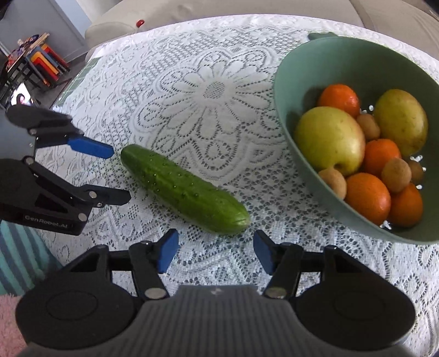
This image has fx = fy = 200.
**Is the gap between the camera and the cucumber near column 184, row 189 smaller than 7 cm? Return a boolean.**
False

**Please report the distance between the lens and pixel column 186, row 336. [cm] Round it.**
Around 4 cm.

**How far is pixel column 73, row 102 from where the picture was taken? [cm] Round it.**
Around 38 cm.

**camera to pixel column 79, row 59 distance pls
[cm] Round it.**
Around 173 cm.

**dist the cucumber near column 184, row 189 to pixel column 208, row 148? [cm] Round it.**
Around 8 cm.

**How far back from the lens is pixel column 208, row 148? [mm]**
Around 222 mm.

